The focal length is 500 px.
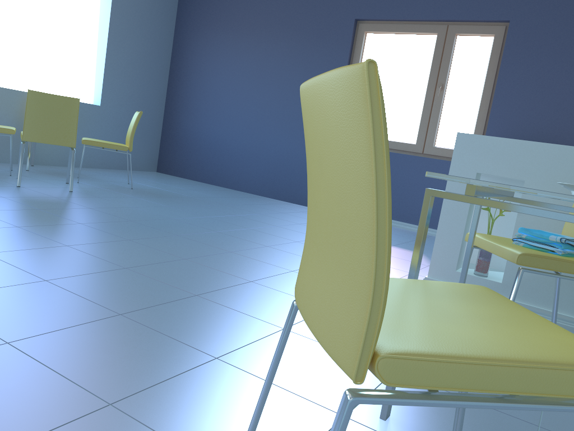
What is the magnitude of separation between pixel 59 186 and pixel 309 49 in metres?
2.90

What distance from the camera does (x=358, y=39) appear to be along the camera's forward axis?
200 inches

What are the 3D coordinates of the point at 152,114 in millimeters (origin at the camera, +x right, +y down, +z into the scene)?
(-1700, -1276, 6270)

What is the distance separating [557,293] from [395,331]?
168cm

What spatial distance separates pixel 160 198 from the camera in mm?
4165

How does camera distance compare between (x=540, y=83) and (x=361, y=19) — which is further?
(x=361, y=19)

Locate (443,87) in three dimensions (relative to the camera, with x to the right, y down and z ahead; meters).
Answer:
(1.46, -1.20, 4.65)

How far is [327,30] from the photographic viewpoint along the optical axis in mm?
5196

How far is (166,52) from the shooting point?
626 centimetres

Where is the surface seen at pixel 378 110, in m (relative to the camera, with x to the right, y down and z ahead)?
(0.10, -0.12, 0.55)

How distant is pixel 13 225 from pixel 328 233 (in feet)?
7.34

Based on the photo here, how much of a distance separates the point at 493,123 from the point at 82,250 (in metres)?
3.63

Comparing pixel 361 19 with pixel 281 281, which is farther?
pixel 361 19

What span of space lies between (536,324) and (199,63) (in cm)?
587

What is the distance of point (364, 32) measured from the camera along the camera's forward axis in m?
5.03

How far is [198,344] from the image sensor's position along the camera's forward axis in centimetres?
142

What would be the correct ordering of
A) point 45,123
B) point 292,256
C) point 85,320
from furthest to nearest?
point 45,123, point 292,256, point 85,320

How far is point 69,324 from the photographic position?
142cm

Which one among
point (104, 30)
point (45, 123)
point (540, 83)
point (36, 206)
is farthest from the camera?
point (104, 30)

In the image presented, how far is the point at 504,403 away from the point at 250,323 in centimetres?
111

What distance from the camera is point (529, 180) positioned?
7.47ft

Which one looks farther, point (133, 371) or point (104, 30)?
point (104, 30)

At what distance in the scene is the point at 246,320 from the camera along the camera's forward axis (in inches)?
66.1
